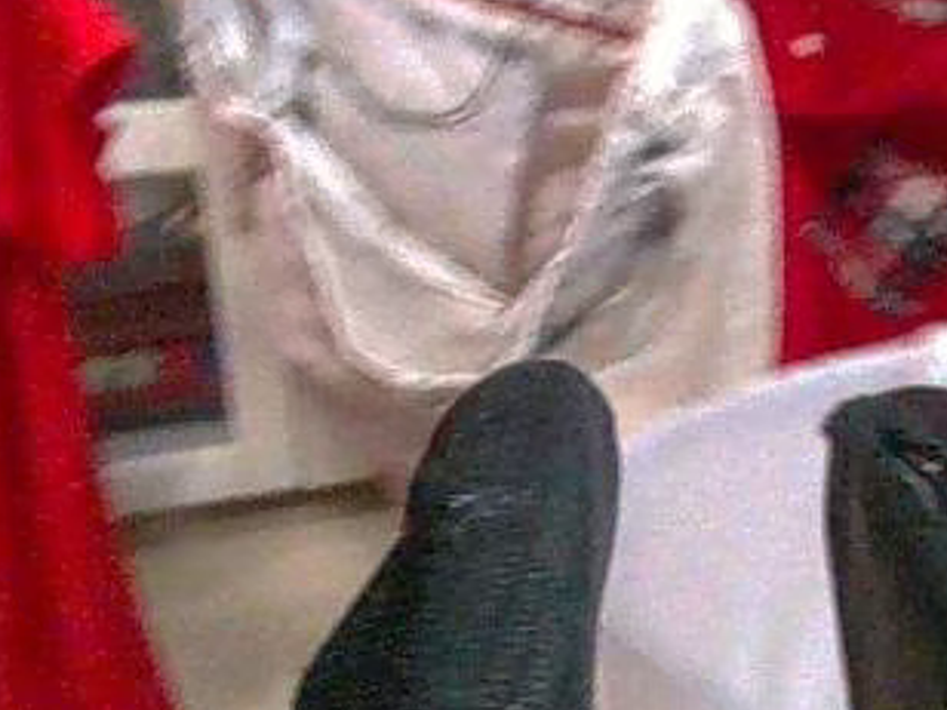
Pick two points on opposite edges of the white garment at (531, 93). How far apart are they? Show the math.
Real size ~ 23.7 cm
Opposite edges: (261, 148), (755, 49)
Size in pixels = sqrt((755 - 261)**2 + (148 - 49)**2) = 504 px
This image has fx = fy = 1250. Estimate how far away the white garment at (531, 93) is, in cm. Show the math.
Depth = focal length * real size / size in pixels = 1250 * 23.7 / 504 = 58.8 cm
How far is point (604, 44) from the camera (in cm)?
57.5
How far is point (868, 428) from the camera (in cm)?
8.9
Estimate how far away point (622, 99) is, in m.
0.535
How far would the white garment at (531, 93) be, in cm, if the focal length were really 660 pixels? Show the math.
Depth = focal length * real size / size in pixels = 660 * 23.7 / 504 = 31.0 cm
